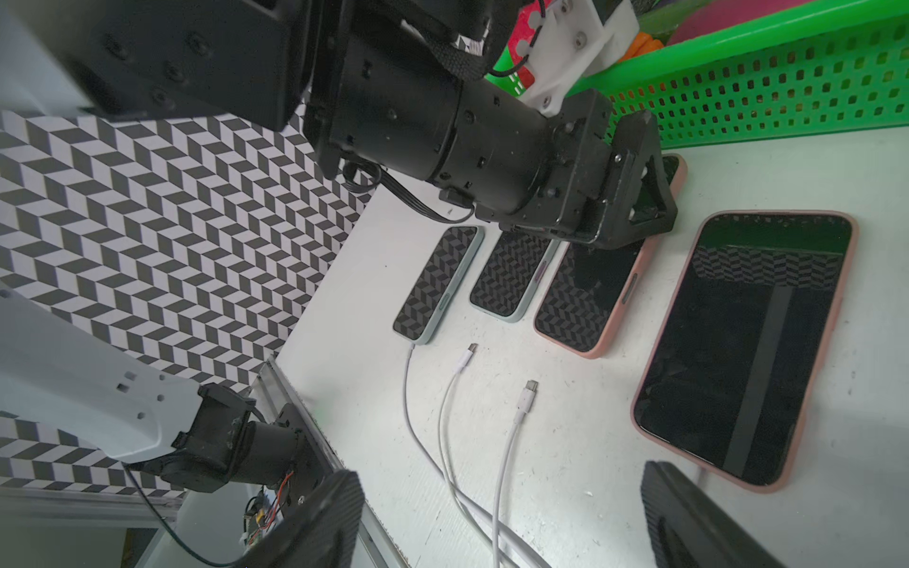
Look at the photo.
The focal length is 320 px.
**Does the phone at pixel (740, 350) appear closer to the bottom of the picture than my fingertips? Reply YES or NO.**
NO

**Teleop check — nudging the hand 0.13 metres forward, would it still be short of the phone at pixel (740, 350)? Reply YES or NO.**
NO

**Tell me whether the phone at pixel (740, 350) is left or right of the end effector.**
right

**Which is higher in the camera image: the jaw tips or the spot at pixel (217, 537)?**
the jaw tips

